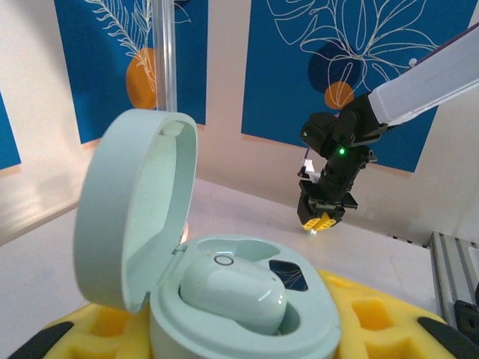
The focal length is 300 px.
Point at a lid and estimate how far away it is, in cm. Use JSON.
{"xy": [127, 216], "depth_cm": 6.6}
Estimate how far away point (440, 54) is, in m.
0.34
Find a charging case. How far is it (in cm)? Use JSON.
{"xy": [112, 215], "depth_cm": 6.6}
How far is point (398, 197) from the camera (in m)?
0.66
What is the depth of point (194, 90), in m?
0.80
